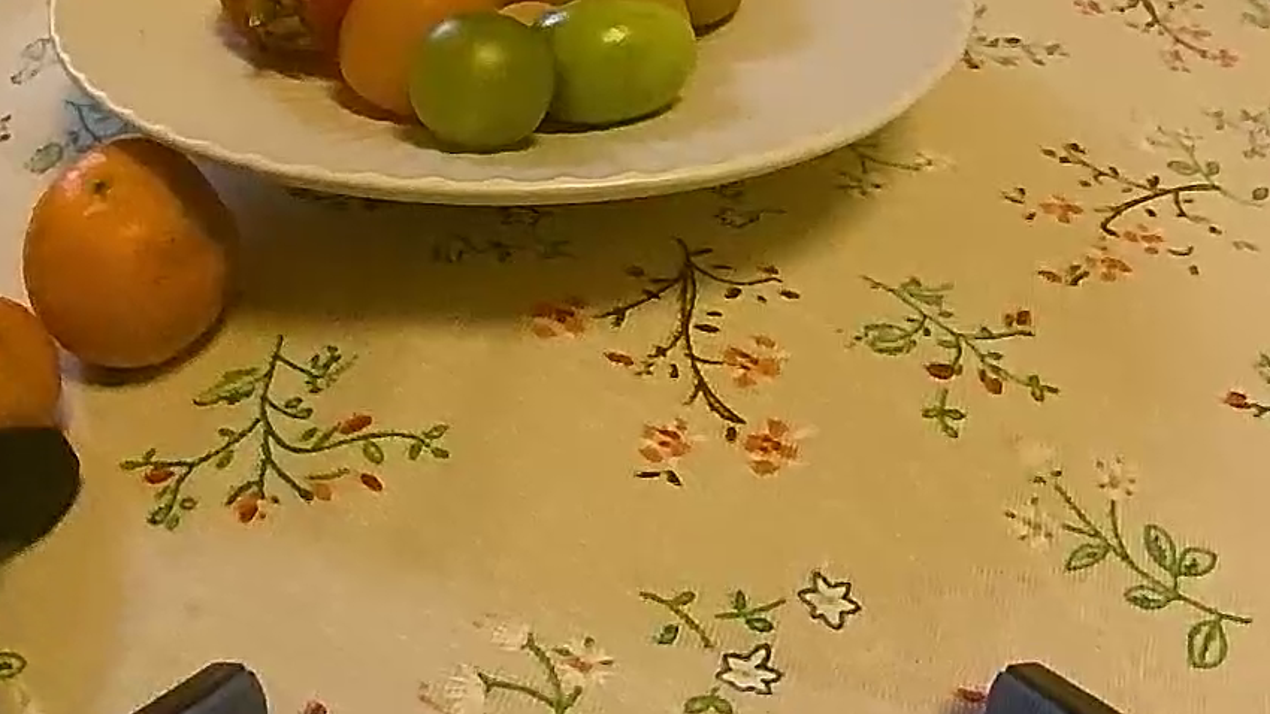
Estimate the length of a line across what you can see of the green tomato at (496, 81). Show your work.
Actual size ≈ 2.7 cm
Edge pixels: (410, 81), (555, 81)
Size in the image = 555 − 410 = 145 px
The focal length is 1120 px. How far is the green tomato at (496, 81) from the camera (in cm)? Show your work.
Depth = focal length × actual size / size in the image = 1120 × 2.7 / 145 = 20.9 cm
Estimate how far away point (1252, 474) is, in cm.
18.4
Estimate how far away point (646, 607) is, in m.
0.166
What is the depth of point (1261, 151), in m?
0.258
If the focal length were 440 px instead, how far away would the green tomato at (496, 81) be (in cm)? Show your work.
Depth = focal length × actual size / size in the image = 440 × 2.7 / 145 = 8.2 cm
